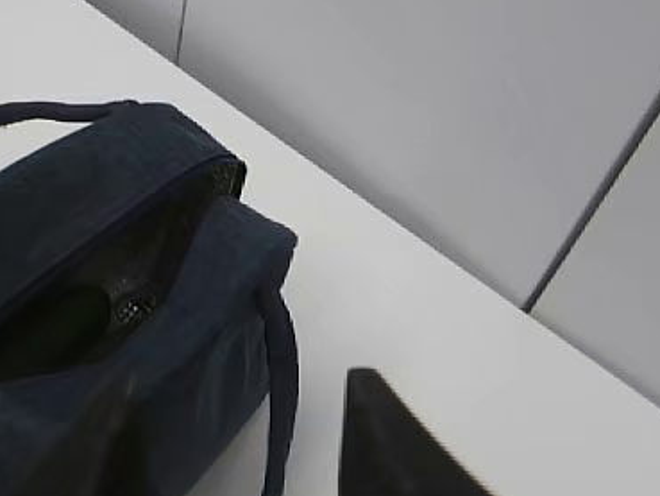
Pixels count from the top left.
Camera-to-point [485, 289] range? Use cm.
About 68.4 centimeters
how far is point [294, 364] from point [219, 486] in real life
Use cm.
About 14.1 centimeters
Please give distance of point [485, 289] from point [190, 167]. Use cm.
About 32.3 centimeters
Which of point [88, 129] and point [499, 151] is at the front, depth-wise?
Point [88, 129]
What is the depth value of point [219, 486]? Use cm.
About 52.0 centimeters
